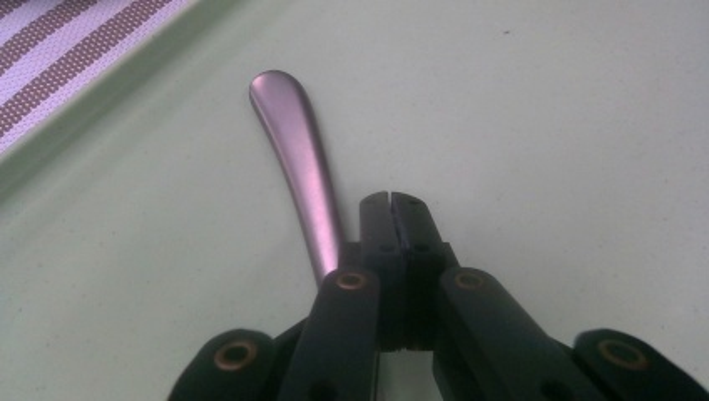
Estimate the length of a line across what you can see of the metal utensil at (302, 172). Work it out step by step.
Actual span ≈ 1.4 cm
Endpoints: (286, 179), (327, 164)
Span in pixels = √((327 - 286)² + (179 - 164)²) = 44 px
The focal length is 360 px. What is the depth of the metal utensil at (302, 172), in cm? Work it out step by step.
Distance = focal length · actual span / span in pixels = 360 · 1.4 / 44 = 11.5 cm
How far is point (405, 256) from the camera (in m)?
0.078
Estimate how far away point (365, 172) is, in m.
0.123
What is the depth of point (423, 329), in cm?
7.8
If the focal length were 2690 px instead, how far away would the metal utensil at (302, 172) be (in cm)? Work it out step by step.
Distance = focal length · actual span / span in pixels = 2690 · 1.4 / 44 = 85.6 cm
